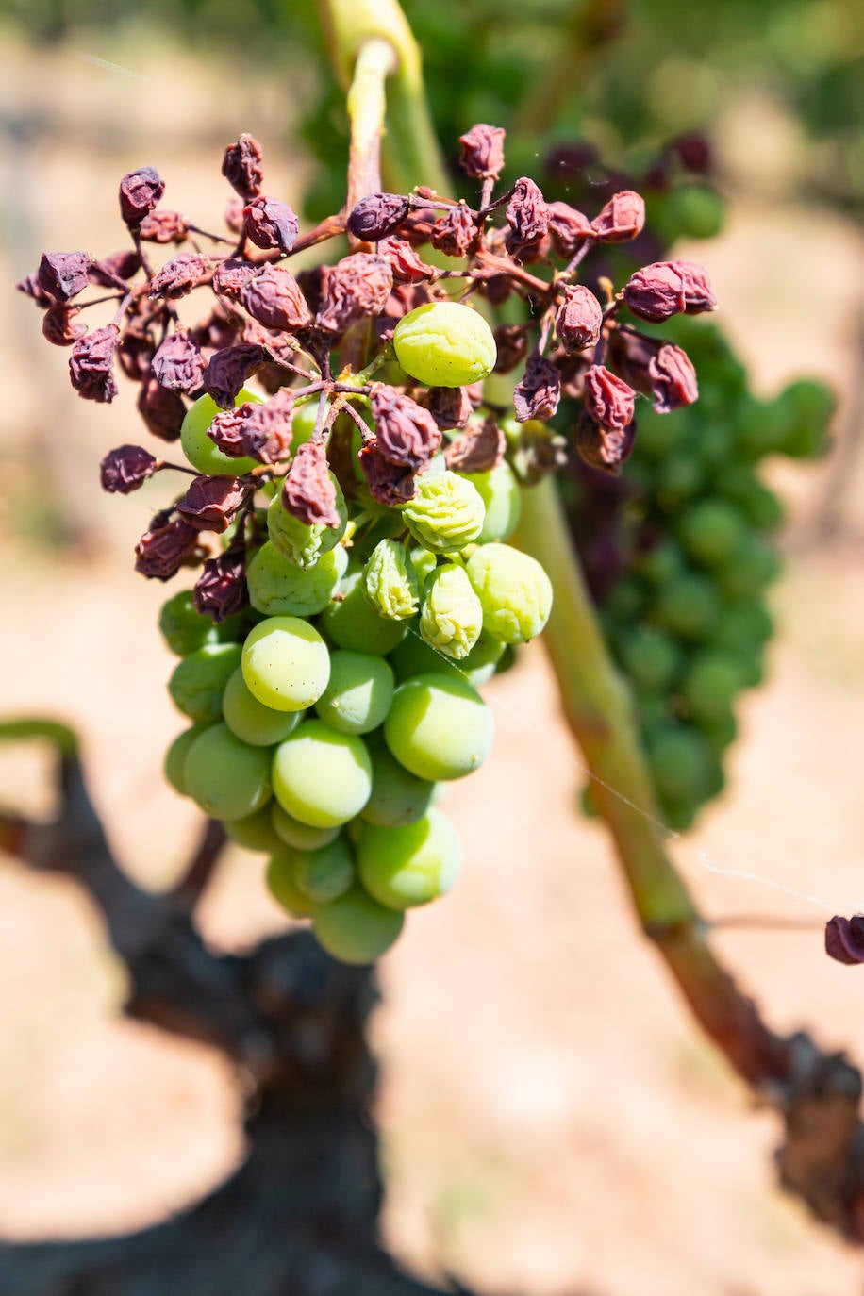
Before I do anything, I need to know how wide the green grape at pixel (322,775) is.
16 mm
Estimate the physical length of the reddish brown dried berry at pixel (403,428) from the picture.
13 mm
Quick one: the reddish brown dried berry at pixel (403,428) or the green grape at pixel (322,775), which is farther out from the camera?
the green grape
